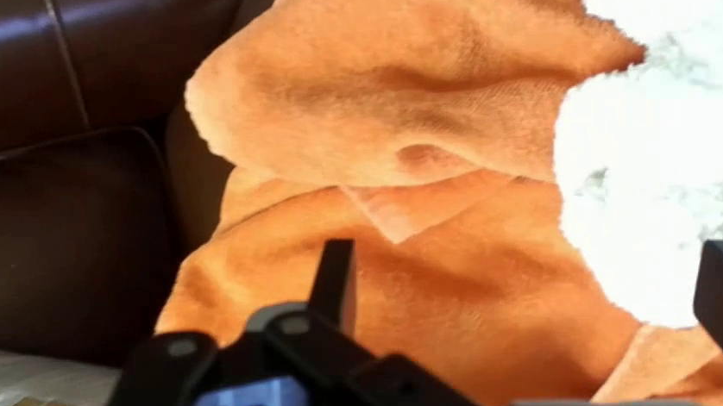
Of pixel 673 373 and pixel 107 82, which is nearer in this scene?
pixel 673 373

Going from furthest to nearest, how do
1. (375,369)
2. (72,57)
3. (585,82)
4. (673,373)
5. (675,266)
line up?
(72,57) → (673,373) → (585,82) → (675,266) → (375,369)

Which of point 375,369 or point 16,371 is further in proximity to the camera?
point 16,371

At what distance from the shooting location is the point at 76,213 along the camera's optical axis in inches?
24.12

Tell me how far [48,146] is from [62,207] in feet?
0.197

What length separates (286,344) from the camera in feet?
0.363

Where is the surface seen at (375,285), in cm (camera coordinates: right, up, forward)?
(0.8, -4.4, 34.0)

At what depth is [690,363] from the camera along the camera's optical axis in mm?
314

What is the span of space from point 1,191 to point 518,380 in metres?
0.493

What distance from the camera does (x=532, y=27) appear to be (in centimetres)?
30.6

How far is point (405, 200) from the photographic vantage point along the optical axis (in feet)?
1.041

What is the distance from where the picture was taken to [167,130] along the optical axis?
648 millimetres

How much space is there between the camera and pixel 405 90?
30.5 cm

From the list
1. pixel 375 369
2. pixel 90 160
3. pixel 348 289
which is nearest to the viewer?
pixel 375 369

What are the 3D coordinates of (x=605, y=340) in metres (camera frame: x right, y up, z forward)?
(0.126, -0.071, 0.321)

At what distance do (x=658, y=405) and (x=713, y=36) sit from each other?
18.9 cm

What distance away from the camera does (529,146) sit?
0.985 ft

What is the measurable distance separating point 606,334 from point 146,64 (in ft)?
1.280

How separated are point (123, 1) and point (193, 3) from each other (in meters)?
0.048

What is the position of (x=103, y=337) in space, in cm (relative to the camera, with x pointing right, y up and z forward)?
(-24.4, -12.8, 62.2)

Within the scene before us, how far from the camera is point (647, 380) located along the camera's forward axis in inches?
12.39

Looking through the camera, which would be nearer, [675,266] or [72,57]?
[675,266]

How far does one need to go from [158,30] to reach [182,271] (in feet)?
0.615
